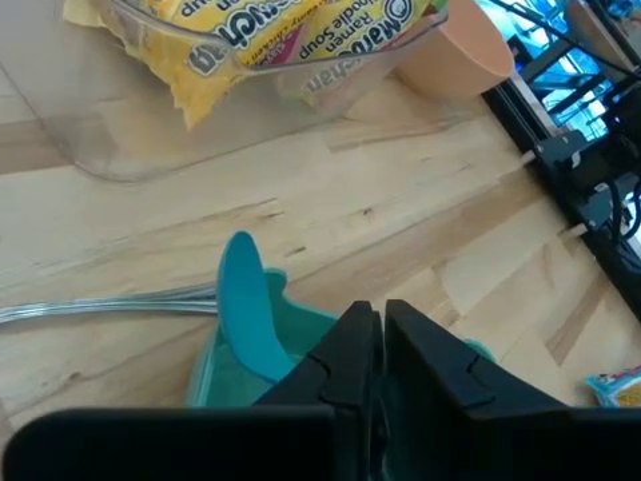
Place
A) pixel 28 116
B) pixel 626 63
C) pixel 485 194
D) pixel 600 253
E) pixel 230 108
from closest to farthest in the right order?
pixel 28 116, pixel 230 108, pixel 485 194, pixel 600 253, pixel 626 63

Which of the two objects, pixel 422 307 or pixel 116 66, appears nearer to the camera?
pixel 116 66

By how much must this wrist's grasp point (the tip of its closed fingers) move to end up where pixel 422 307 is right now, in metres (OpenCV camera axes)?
(0.056, 0.027, 0.192)

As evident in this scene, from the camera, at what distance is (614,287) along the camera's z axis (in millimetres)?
499

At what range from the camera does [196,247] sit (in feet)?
0.752

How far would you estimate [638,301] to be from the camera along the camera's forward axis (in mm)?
489

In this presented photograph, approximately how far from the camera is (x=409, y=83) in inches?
17.45

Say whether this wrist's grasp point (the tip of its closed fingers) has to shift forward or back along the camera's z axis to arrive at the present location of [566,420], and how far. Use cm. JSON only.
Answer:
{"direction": "back", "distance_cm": 7.4}

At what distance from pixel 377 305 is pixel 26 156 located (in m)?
0.203

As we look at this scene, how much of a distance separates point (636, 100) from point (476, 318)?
31.7cm

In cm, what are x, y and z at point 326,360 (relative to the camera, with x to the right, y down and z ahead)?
(0.1, 2.0, 7.2)

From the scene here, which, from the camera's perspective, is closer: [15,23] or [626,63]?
[15,23]

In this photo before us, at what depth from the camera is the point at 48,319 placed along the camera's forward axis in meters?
0.178

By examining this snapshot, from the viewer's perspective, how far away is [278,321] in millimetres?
195

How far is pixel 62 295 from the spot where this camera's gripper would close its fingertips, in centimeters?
14.6

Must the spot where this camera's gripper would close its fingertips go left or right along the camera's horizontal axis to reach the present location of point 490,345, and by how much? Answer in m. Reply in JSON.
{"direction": "right", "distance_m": 0.114}

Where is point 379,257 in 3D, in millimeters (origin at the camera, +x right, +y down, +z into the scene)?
(42, 12, 302)

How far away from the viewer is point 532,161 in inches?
20.57

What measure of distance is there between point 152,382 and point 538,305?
33.7 centimetres

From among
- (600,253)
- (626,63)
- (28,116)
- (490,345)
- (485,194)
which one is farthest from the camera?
(626,63)

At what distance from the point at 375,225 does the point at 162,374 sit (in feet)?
0.591

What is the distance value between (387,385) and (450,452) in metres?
0.037

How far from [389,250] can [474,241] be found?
0.364 feet

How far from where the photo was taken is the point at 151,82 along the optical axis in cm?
26.6

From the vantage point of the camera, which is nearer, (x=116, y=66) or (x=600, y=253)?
(x=116, y=66)

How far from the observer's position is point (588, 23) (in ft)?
4.786

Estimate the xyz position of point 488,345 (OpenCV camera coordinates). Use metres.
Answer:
(0.127, 0.079, 0.320)
